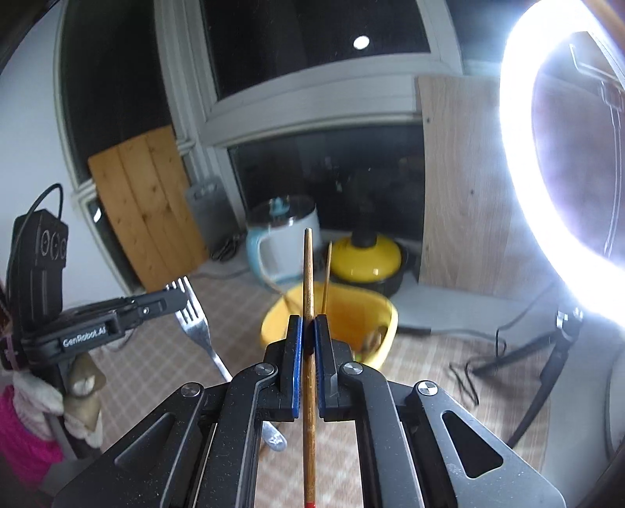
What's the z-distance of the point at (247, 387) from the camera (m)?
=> 0.069 metres from the camera.
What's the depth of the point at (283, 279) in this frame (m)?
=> It's 0.552 metres away.
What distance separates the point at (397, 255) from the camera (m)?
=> Looks like 0.431 metres.
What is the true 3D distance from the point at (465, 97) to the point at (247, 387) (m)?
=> approx 0.456 metres
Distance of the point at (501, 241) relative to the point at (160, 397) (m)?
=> About 0.691 metres apart.
